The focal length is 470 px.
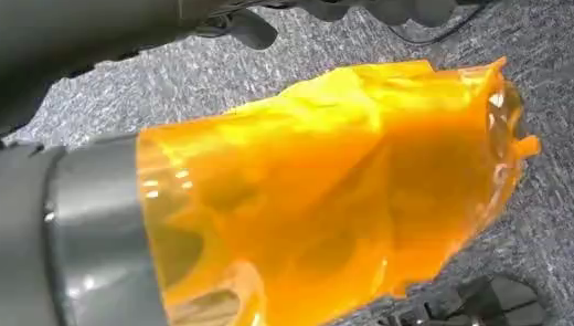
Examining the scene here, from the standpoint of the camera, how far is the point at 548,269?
0.565 meters

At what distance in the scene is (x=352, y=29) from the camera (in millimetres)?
732

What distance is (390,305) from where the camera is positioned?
664 millimetres

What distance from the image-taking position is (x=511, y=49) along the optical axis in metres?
0.607

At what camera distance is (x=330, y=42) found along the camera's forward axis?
751mm

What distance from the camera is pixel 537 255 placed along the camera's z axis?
22.55 inches

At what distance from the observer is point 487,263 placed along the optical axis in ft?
1.973

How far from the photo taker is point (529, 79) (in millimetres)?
592
